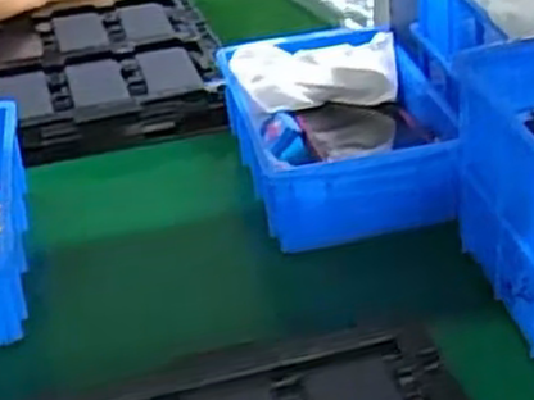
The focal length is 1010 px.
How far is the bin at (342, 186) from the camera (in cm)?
71.4
